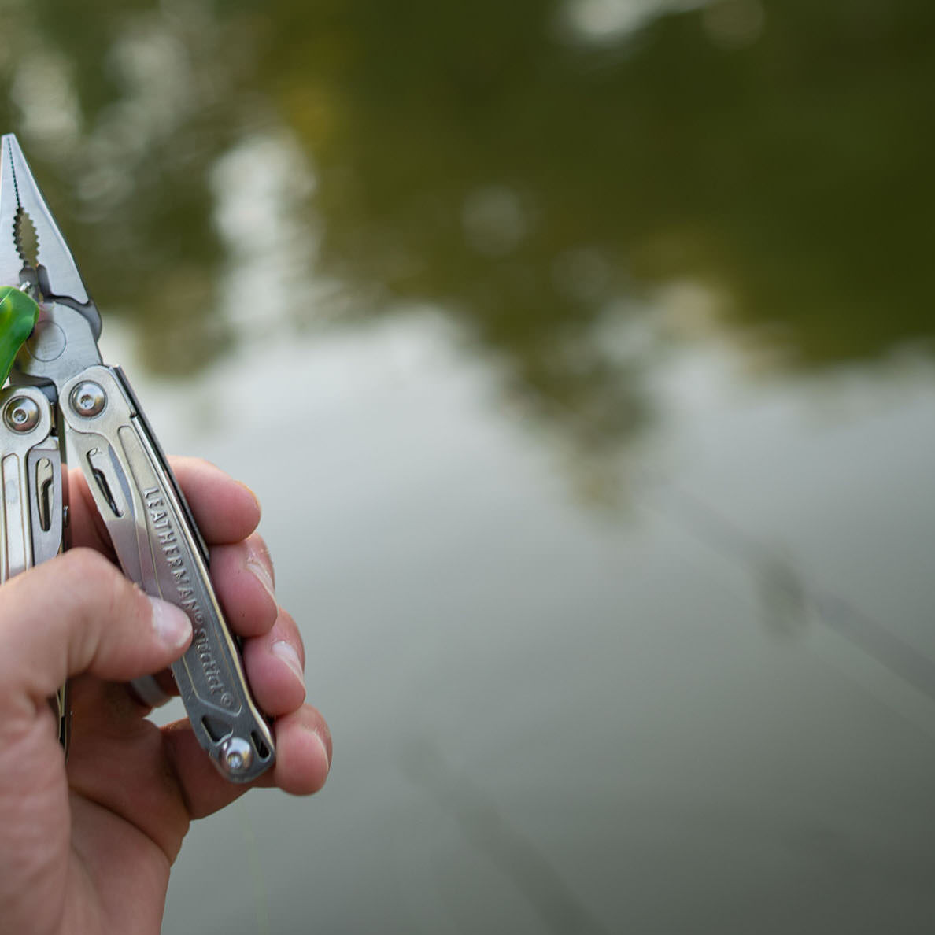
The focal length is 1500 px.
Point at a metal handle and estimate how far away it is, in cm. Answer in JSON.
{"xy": [165, 560], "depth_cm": 31.7}
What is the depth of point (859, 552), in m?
0.43
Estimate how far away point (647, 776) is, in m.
0.37
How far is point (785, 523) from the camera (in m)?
0.45
